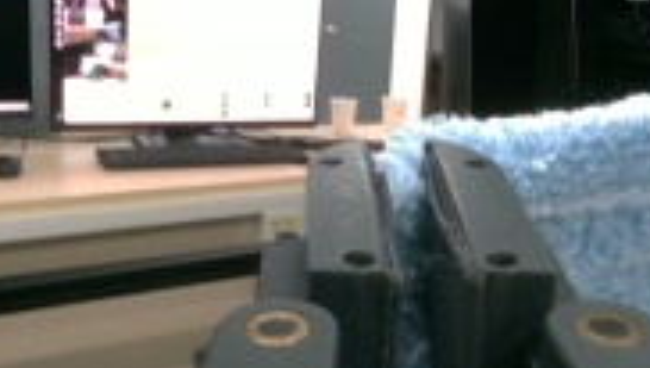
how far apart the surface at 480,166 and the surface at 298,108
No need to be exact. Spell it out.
One thousand seven hundred eighty-three millimetres.
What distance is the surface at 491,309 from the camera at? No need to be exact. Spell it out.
Seventy-nine millimetres.
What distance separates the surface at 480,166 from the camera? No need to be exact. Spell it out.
One hundred eight millimetres.
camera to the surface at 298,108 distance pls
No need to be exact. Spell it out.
One thousand eight hundred eighty millimetres.
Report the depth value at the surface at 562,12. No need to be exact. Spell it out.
One thousand three hundred seventy millimetres.
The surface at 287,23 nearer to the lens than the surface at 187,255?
Nope.
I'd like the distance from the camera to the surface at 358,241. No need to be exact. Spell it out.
Eighty-eight millimetres.
